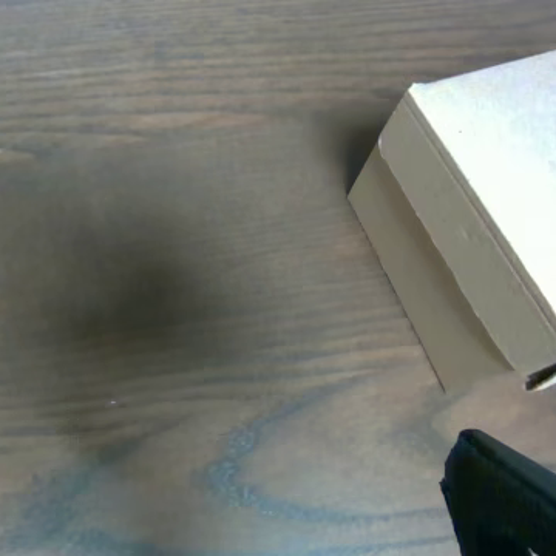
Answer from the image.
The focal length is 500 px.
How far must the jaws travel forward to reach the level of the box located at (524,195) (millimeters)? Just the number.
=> 131
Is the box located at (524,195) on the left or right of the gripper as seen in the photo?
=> right
